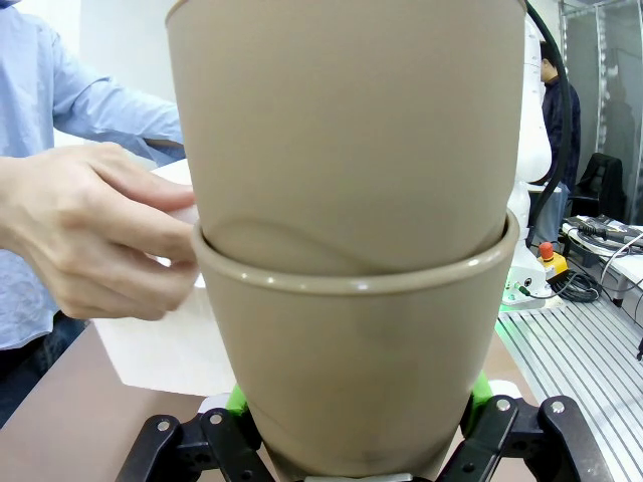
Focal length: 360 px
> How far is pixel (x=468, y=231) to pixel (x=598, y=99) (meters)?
approximately 4.02 m
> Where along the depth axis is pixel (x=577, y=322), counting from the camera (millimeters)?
approximately 691 mm
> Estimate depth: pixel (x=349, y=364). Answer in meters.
approximately 0.07 m
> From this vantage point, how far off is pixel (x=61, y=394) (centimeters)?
approximately 34 cm
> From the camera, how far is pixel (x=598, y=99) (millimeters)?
approximately 2654 mm
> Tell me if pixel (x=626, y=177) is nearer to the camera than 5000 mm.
yes
